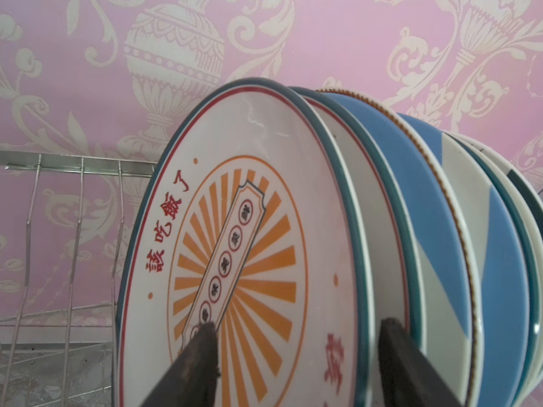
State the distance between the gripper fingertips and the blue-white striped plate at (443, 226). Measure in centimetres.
6.5 centimetres

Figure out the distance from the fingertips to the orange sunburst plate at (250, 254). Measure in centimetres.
5.3 centimetres

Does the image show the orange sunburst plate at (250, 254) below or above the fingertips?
above

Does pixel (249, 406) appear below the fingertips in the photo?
yes

